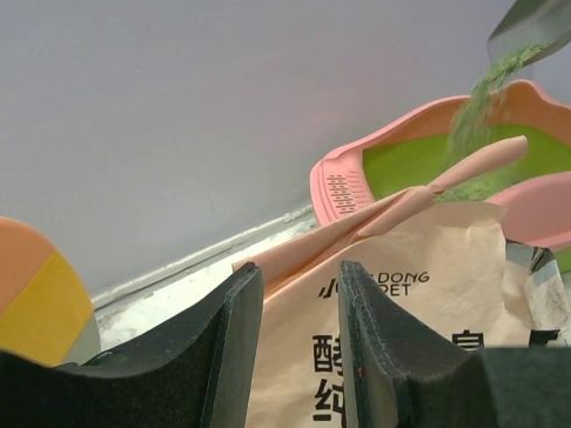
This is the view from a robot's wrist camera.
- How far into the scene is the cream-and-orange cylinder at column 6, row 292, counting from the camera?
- About 0.350 m
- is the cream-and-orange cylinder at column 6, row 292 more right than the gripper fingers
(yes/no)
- No
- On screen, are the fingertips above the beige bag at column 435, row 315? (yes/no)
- Yes
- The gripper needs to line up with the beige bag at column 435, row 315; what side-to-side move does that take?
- Right 0.072 m
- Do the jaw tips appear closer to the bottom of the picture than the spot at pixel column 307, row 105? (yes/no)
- Yes
